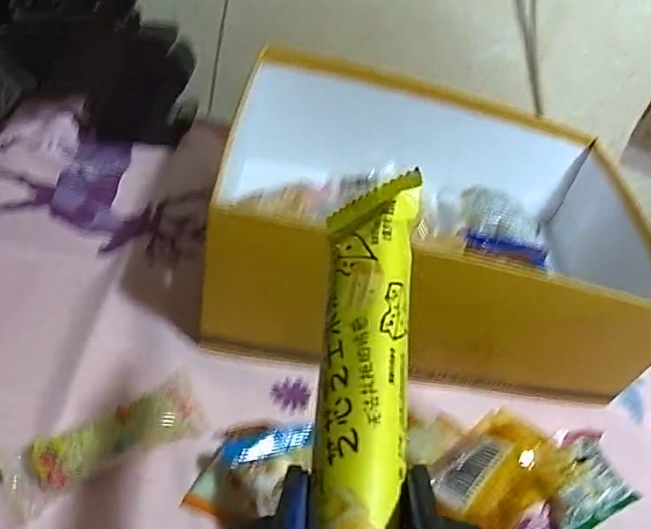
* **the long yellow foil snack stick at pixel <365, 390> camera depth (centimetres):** 12.1
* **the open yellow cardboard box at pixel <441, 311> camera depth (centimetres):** 30.7
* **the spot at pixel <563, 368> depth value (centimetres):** 34.6
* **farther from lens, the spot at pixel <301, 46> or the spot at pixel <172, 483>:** spot at pixel <301, 46>
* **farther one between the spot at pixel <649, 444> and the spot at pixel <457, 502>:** spot at pixel <649, 444>
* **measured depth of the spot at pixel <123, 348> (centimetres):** 32.7
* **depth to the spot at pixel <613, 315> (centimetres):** 30.3
